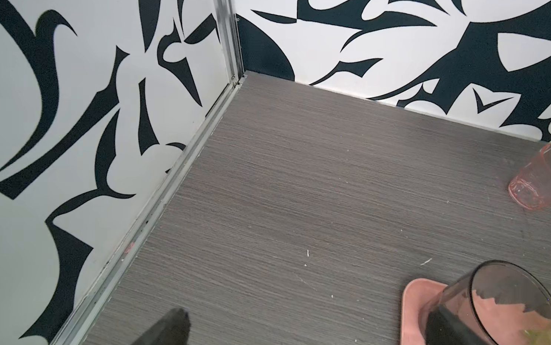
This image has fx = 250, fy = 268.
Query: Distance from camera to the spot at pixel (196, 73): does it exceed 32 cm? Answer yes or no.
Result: Yes.
